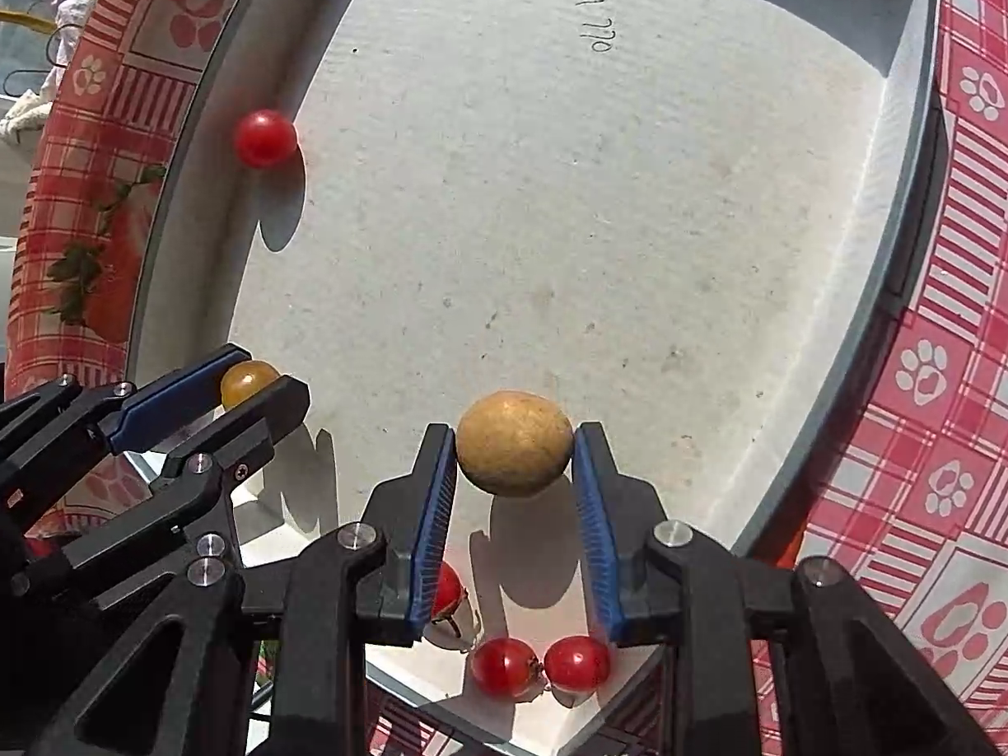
Operator: Hey, how wide's the tan round fruit at (512, 440)?
Robot: approx. 2.8 cm
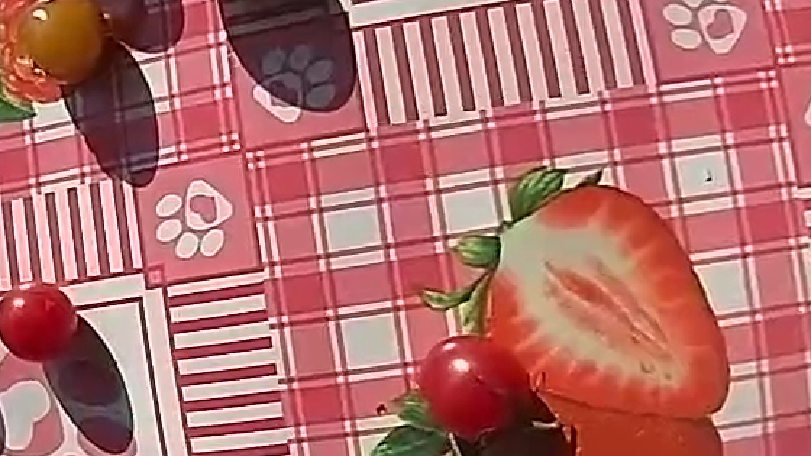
Operator: Hey, how wide's the red cherry tomato at (471, 384)?
Robot: approx. 2.1 cm
